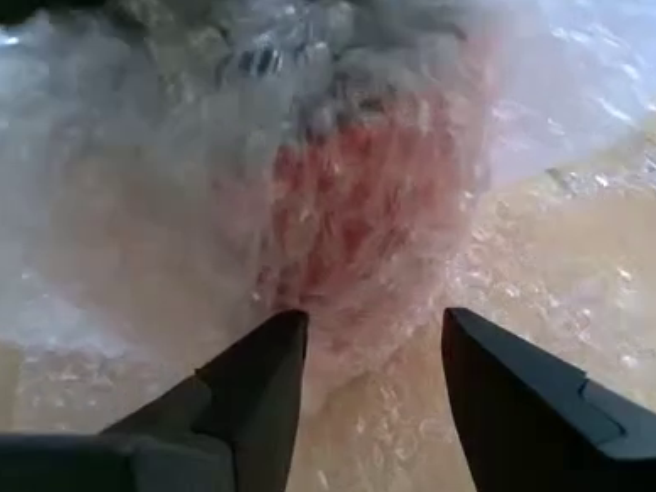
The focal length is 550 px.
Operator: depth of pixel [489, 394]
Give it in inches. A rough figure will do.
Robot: In camera coordinates, pixel [489, 394] has a depth of 3 inches.
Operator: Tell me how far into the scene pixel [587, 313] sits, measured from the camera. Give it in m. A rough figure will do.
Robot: From where the picture was taken, pixel [587, 313] is about 0.17 meters away.
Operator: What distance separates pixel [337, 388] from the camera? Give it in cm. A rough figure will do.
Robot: From where the picture was taken, pixel [337, 388] is about 17 centimeters away.
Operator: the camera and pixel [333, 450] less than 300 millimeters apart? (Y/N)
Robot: Y.
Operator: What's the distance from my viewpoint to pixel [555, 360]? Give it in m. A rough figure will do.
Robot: From the lens, pixel [555, 360] is about 0.08 meters away.
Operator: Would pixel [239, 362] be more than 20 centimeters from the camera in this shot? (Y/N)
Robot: N.
